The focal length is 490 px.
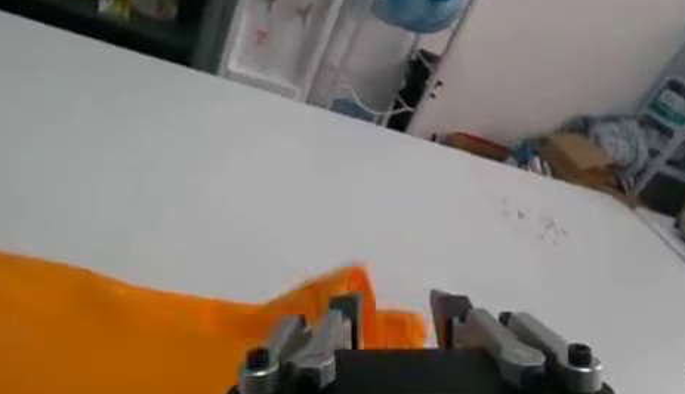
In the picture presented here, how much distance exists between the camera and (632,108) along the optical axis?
2.442 metres

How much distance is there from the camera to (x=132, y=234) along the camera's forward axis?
13.63 inches

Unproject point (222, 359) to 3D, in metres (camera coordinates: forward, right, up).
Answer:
(0.291, -0.069, -0.094)

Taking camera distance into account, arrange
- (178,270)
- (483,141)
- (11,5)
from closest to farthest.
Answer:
(178,270)
(11,5)
(483,141)

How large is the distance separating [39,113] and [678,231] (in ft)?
3.150

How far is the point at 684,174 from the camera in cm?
247.2

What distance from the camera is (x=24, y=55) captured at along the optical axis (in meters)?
0.477

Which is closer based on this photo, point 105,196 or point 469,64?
point 105,196

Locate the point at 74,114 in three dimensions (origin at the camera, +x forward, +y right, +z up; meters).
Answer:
(0.432, -0.229, 0.071)

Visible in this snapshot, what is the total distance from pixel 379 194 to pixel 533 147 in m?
2.144

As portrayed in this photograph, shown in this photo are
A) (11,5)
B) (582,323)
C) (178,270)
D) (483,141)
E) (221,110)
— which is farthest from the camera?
(483,141)

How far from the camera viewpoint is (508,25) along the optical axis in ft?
6.683

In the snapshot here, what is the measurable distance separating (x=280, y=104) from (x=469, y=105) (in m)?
1.805

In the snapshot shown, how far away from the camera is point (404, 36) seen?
1.963 metres

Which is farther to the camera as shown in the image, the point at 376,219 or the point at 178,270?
the point at 376,219

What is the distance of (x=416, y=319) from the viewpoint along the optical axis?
0.358 m

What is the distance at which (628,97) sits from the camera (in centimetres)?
238.8

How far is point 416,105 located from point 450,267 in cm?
140.7

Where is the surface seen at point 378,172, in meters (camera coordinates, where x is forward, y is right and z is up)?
(0.566, 0.043, 0.029)

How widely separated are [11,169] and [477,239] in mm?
425

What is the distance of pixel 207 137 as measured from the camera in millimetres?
486

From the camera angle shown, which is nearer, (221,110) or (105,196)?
(105,196)

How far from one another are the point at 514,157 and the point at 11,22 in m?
2.101
